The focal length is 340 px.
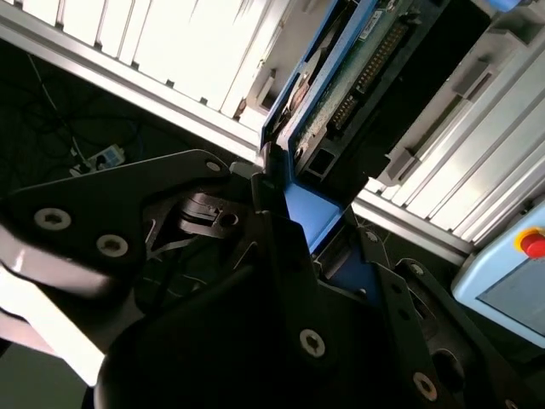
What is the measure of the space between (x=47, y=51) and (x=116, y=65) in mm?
70

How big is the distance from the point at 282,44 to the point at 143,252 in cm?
31.6

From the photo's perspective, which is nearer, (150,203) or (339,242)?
(150,203)

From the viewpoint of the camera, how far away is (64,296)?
6.6 centimetres

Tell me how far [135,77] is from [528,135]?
0.448 meters

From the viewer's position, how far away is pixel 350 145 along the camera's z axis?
4.77 inches

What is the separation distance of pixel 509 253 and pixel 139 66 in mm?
497

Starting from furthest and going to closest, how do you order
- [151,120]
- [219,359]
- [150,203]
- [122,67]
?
1. [151,120]
2. [122,67]
3. [150,203]
4. [219,359]

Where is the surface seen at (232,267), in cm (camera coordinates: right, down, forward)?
(-1.1, 1.8, 9.7)

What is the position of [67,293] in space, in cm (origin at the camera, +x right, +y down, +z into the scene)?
(-4.0, 1.8, 6.6)

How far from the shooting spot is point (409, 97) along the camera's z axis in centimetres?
11.1

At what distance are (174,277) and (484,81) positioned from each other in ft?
4.873

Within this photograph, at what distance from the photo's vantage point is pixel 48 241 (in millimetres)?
63

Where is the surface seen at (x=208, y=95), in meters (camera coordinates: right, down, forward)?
(-0.070, -0.119, 0.371)

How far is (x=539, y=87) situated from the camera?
1.174 feet

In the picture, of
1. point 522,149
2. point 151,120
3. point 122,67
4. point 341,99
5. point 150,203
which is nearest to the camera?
point 150,203

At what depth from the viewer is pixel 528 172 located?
0.407 m

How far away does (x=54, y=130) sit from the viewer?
1265 mm

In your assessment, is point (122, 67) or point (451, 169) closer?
point (122, 67)

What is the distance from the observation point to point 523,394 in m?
0.087

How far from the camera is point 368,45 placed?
0.117 meters

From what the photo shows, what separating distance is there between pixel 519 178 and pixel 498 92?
0.391ft
